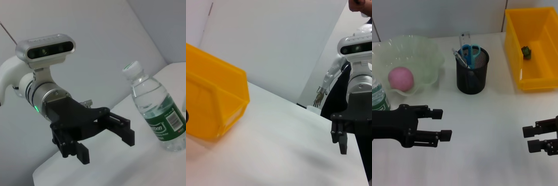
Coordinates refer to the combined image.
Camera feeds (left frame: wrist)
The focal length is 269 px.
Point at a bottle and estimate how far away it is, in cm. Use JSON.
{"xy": [158, 110], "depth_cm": 46.9}
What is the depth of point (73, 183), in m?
0.638
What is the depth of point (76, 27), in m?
0.876
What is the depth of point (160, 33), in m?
0.862
